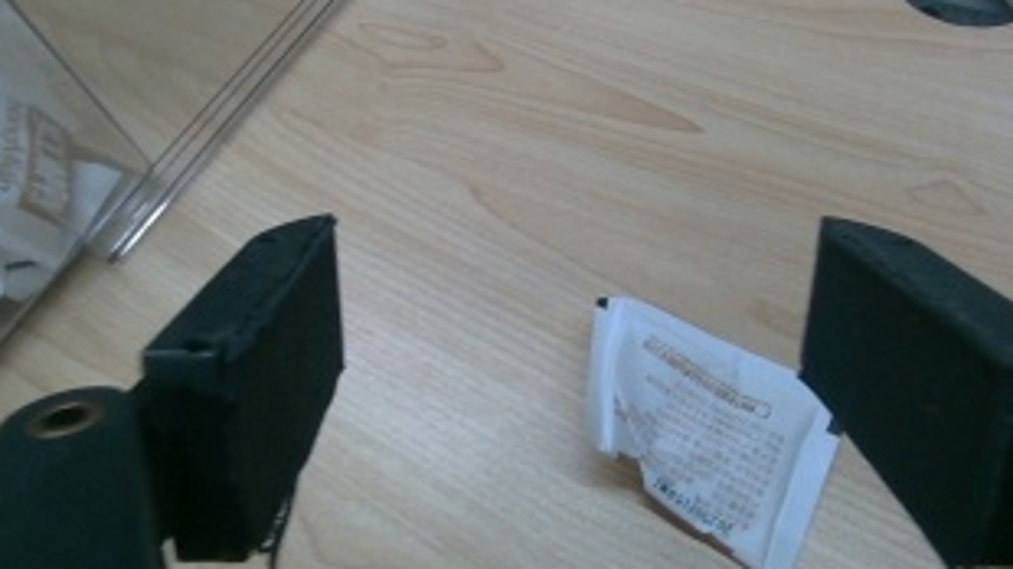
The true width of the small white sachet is 6 cm.
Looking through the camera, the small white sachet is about 17 cm away.
